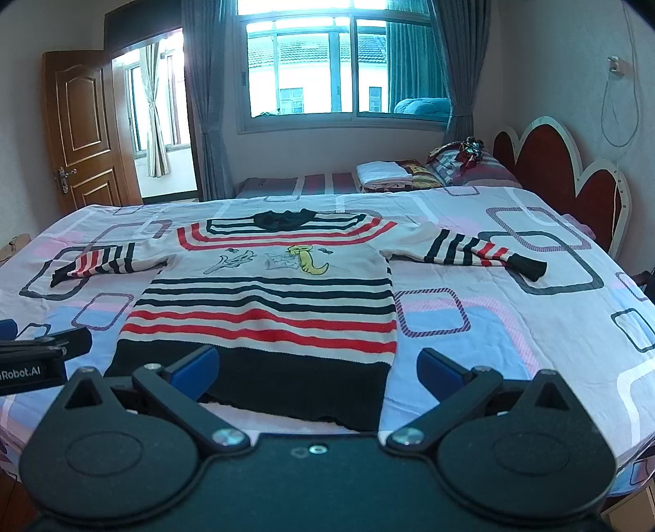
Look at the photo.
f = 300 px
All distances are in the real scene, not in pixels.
The segment joining the spot at pixel (267, 43) and the spot at pixel (275, 371) has a length of 2471 mm.
Comparing the spot at pixel (267, 43) and the spot at pixel (462, 312), the smaller distance from the camera belongs to the spot at pixel (462, 312).
The range from the camera to the spot at pixel (294, 90) is 2037 mm.
Along the camera's viewing axis, the spot at pixel (461, 229) is 682 mm out.
In the real scene, the spot at pixel (461, 60) and the spot at pixel (461, 229) are separated by 1915 mm, point to point.
As far as I can tell, the spot at pixel (461, 60) is 1639 mm from the camera.
The range from the camera to the spot at pixel (275, 371) is 350 mm.
